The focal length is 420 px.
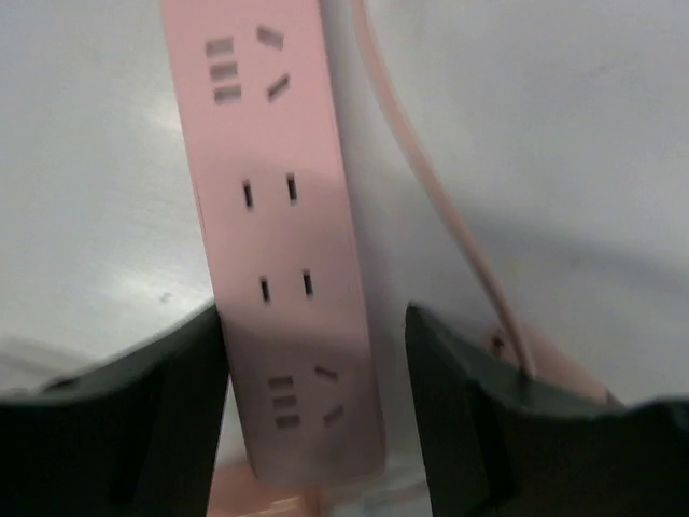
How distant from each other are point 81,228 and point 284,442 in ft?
0.328

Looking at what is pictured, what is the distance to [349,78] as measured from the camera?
0.136 m

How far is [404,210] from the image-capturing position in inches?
5.59

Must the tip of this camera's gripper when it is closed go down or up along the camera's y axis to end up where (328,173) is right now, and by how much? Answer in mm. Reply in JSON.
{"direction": "up", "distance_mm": 42}

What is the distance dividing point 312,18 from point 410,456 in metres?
0.147

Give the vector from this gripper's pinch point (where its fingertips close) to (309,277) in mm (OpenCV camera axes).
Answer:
(-4, -13, -26)

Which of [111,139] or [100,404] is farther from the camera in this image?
[111,139]

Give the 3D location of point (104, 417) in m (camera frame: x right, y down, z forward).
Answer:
(-0.036, 0.024, 0.064)

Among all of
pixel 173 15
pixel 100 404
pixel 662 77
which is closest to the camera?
pixel 100 404

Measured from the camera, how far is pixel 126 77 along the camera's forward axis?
0.450 ft

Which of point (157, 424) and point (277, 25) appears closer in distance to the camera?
point (157, 424)

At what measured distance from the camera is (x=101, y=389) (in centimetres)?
7.1

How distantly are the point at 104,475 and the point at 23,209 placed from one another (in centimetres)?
11.9

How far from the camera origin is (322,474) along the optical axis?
13.4 cm

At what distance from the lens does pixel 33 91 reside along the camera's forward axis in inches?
5.44

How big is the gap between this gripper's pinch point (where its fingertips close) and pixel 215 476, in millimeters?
73

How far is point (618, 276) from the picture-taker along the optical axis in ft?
0.472

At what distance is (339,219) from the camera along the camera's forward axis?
119 mm

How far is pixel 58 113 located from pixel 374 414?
0.467 feet

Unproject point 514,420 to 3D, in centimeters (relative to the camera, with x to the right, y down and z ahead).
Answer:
(2.5, 2.3, 6.0)

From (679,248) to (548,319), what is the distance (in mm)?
50

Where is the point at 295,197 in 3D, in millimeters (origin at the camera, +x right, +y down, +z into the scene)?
(-13, -18, 118)

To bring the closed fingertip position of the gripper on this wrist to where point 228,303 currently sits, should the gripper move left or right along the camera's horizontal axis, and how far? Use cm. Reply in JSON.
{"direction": "left", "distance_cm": 2.7}

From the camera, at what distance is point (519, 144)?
0.138m

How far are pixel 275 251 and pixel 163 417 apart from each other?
52mm

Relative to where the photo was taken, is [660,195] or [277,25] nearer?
[277,25]

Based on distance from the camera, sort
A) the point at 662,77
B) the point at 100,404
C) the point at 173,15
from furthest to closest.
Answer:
the point at 662,77, the point at 173,15, the point at 100,404
